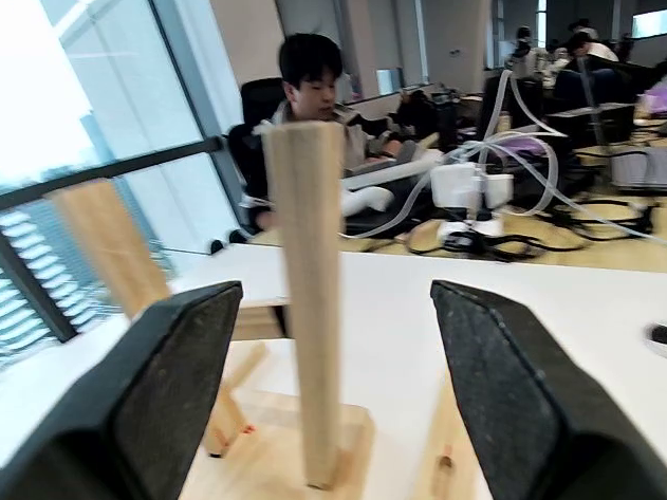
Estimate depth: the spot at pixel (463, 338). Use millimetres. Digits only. 79
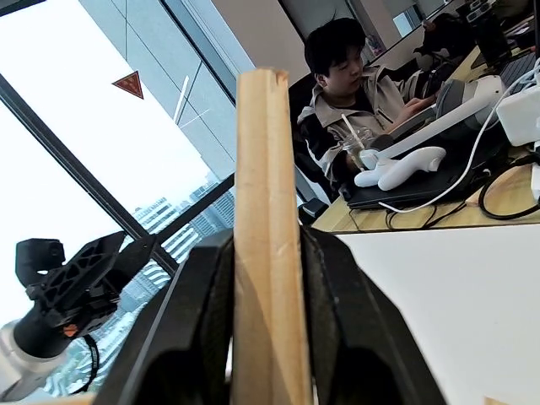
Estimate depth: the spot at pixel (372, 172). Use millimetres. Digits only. 620
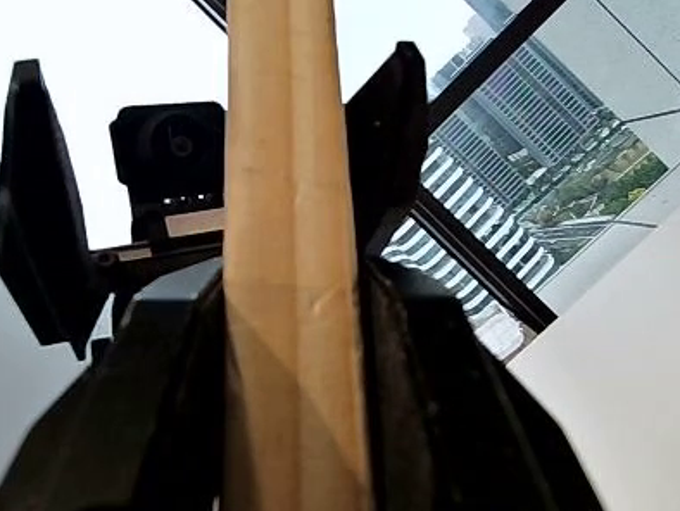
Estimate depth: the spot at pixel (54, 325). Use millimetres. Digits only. 133
